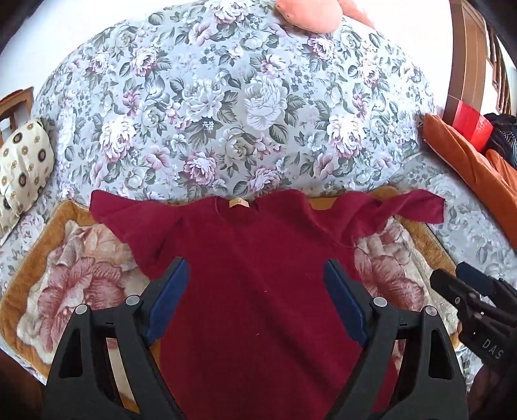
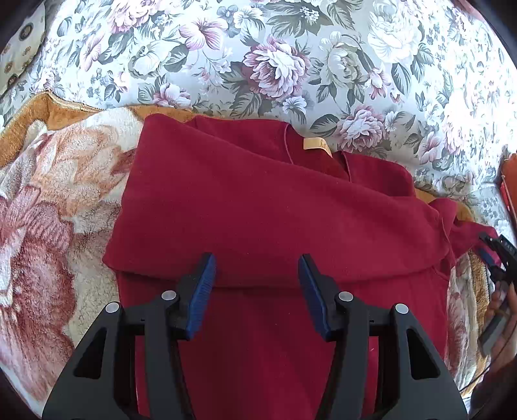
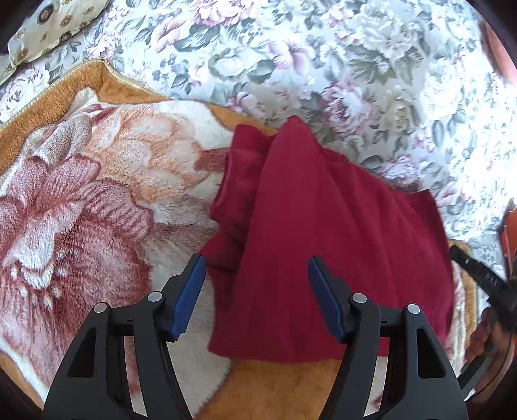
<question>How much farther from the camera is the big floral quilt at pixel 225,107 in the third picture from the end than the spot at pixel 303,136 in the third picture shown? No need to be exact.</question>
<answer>214 millimeters</answer>
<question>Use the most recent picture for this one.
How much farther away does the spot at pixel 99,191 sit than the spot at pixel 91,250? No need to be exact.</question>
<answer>21 millimeters</answer>
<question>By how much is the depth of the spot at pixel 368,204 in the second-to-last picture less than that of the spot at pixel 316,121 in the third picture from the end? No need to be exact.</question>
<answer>277 millimeters</answer>
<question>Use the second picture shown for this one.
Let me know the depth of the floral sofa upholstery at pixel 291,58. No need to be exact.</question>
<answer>191 millimeters</answer>
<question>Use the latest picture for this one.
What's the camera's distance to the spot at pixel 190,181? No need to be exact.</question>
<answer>185 millimeters</answer>
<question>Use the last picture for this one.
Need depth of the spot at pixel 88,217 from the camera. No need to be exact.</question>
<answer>124 millimeters</answer>
